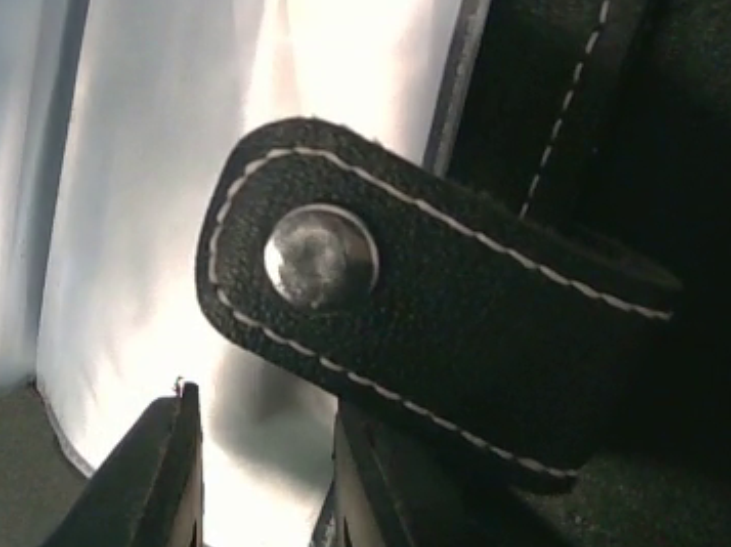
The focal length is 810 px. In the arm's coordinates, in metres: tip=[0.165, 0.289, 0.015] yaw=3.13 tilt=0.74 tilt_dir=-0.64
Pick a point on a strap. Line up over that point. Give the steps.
Strap: pixel (486, 330)
Spot straight below the gripper: (299, 422)
Offset right in the picture ≈ 0.032 m
Offset up in the picture ≈ 0.020 m
Picture right, in the arm's axes = (cos(yaw), sin(yaw)) = (cos(3.13), sin(3.13)) = (-1.000, 0.012)
Picture up, in the arm's axes = (-sin(yaw), cos(yaw)) = (-0.012, -1.000)
Move = offset right * picture right + offset up * picture up = 0.032 * (-1.000, 0.012) + 0.020 * (-0.012, -1.000) = (-0.032, -0.020) m
Target = tip + move = (0.165, 0.289) + (-0.032, -0.020) = (0.133, 0.269) m
Distance to move = sqrt((-0.032)^2 + (-0.020)^2) = 0.038 m
Already lined up (within 0.02 m)? 0.038 >= 0.02, so no
